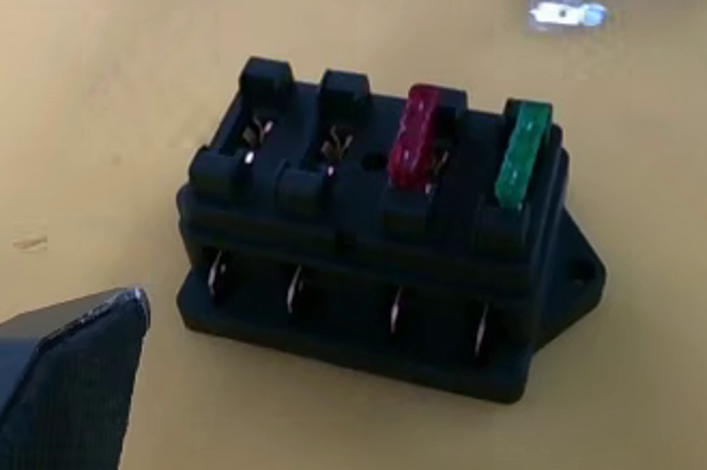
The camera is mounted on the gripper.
[request] Is the black fuse box @ (x=368, y=230) too wide for gripper fingers that max out at 60 millimetres? Answer in JSON.
[reply] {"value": false}
[request] Ignoring left and right, is the black fuse box @ (x=368, y=230) up or down from the green fuse @ (x=536, y=116) in the picture? Answer in JSON.
[reply] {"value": "down"}
[request] Find the green fuse @ (x=536, y=116) in the image. Is the black fuse box @ (x=368, y=230) to the right or left of it? Answer in JSON.
[reply] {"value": "left"}
